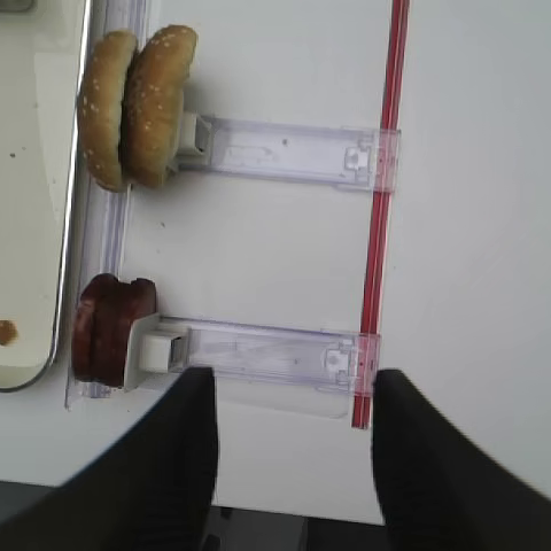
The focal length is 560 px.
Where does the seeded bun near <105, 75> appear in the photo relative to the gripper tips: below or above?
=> above
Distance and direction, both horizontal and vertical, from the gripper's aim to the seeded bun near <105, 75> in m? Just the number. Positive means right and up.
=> [-0.087, +0.057]
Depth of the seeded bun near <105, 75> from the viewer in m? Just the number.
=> 0.260
